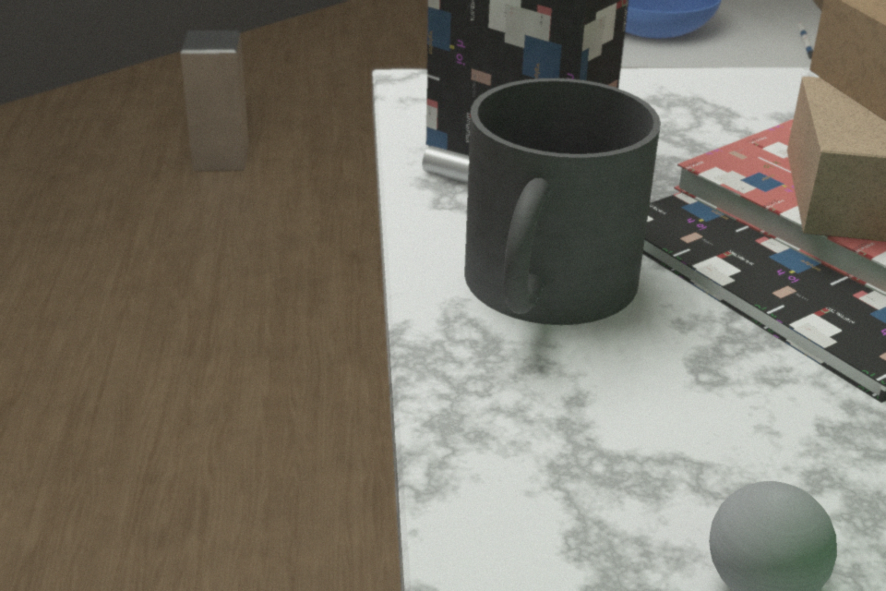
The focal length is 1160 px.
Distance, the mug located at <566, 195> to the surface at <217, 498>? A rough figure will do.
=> It comes to 1153mm.
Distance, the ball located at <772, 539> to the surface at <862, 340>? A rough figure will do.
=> It comes to 166mm.
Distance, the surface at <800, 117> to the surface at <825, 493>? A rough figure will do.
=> It comes to 225mm.
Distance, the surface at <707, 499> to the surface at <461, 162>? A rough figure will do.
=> It comes to 256mm.
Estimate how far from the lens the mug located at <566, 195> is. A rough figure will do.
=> Depth: 477mm.
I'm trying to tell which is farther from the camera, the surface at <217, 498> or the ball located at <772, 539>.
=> The surface at <217, 498> sits farther back.
